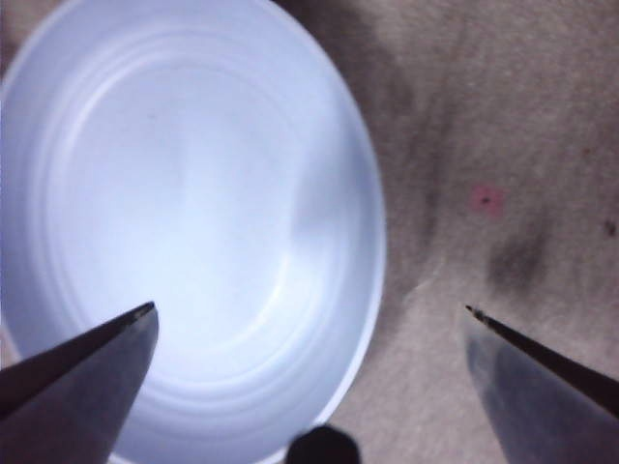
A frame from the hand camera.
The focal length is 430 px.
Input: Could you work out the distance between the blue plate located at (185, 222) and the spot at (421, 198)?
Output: approximately 10.7 cm
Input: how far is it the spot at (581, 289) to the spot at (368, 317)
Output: approximately 7.3 cm
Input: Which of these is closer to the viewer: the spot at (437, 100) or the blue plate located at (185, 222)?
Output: the spot at (437, 100)
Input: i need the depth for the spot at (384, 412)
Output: approximately 17.1 cm
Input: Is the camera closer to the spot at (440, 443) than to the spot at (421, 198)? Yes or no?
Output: yes
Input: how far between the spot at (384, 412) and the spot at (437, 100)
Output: approximately 12.0 cm
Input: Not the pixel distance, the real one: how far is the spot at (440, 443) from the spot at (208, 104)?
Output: approximately 15.7 cm
